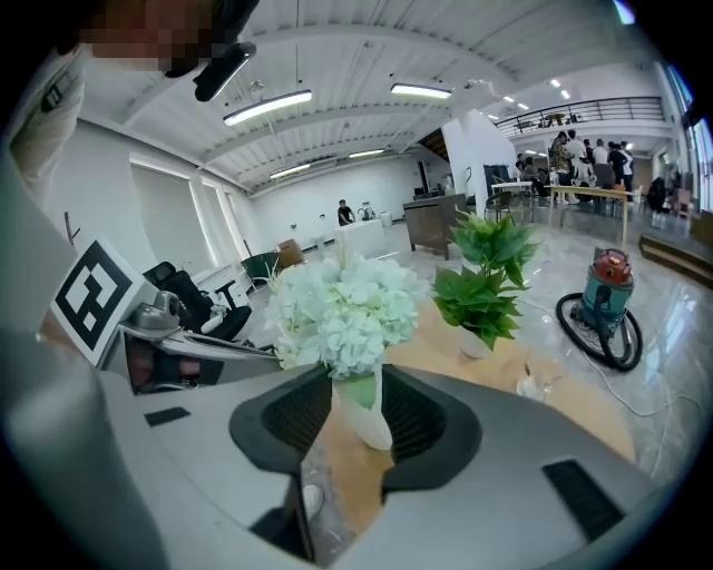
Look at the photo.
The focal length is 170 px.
(1) Does the surface at (352, 192) or the surface at (254, 341) sit farther from the camera? Tell me briefly.
Solution: I'd go with the surface at (352, 192).
(2) Camera-to-surface at (238, 283) range? Tell me briefly.
Solution: The surface at (238, 283) sits about 7.0 ft away.
(3) Can you tell how far the surface at (269, 164) is from the camera? Tell me briefly.
Solution: That's 12.1 ft.
(4) Compute the norm of the vector from the surface at (238, 283) to the surface at (475, 195). Tell me briefly.
Solution: About 17.0 ft, straight-line.
(5) Camera-to-surface at (202, 312) range? Tell me briefly.
Solution: It's about 3.3 ft away.
(6) In this photo, does the surface at (430, 241) lie less than 5 ft from the point the shot was taken from?
Solution: no
